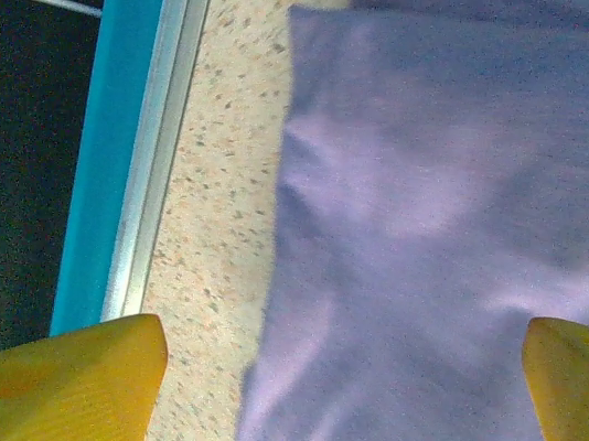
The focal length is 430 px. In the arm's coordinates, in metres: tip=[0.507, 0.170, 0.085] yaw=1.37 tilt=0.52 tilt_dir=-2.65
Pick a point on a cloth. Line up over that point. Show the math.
Cloth: pixel (480, 194)
Spot straight below the gripper: (408, 261)
Error right in the image ≈ 0.024 m
Error up in the image ≈ 0.025 m
Image right, in the arm's axes = (cos(yaw), sin(yaw)) = (cos(1.37), sin(1.37)) = (0.199, 0.980)
Image up, in the arm's axes = (-sin(yaw), cos(yaw)) = (-0.980, 0.199)
Move = error right * image right + error up * image up = 0.024 * (0.199, 0.980) + 0.025 * (-0.980, 0.199) = (-0.020, 0.028) m
Goal = tip + move = (0.507, 0.170) + (-0.020, 0.028) = (0.487, 0.198) m
Distance to move = sqrt((-0.020)^2 + 0.028^2) = 0.034 m
Lined up to begin with (within 0.02 m)? 0.034 >= 0.02, so no
